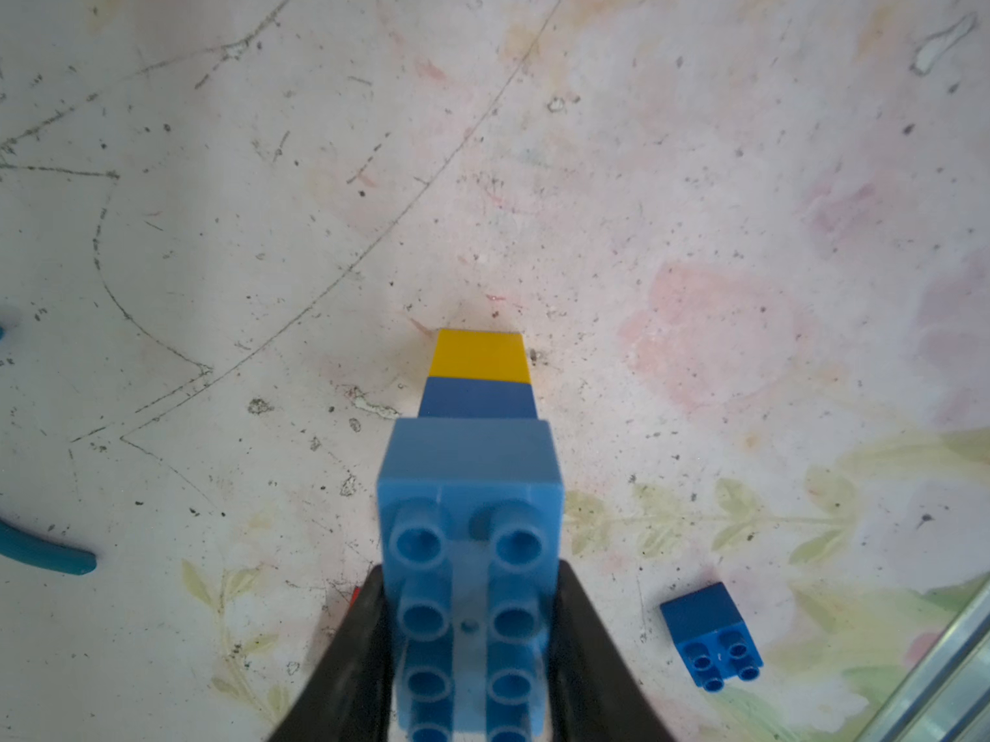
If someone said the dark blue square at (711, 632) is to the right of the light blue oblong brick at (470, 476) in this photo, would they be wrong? No.
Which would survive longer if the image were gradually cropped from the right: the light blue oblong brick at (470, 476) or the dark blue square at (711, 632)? The light blue oblong brick.
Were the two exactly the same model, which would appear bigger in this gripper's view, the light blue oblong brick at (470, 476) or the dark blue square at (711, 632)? The light blue oblong brick.
